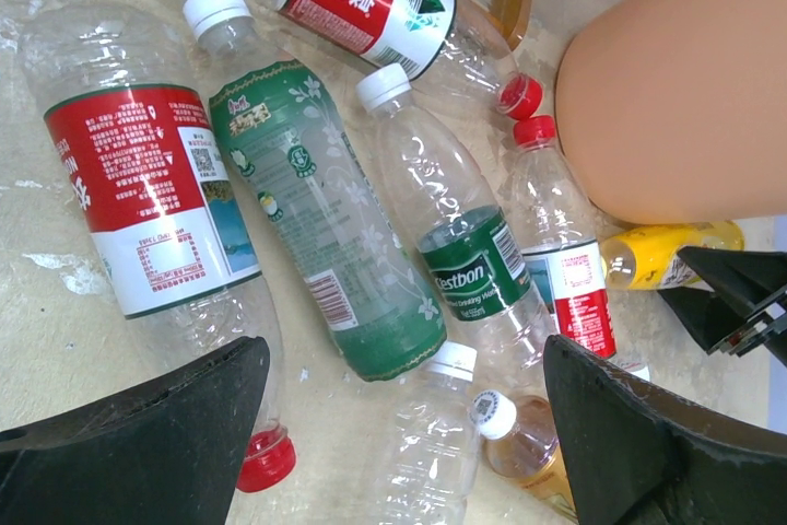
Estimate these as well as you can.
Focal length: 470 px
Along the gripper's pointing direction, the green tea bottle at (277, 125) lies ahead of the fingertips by 4.7 inches.
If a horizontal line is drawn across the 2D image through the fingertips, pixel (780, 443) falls below it.
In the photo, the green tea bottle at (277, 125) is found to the left of the gripper.
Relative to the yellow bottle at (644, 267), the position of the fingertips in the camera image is lower.
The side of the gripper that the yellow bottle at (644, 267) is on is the right.
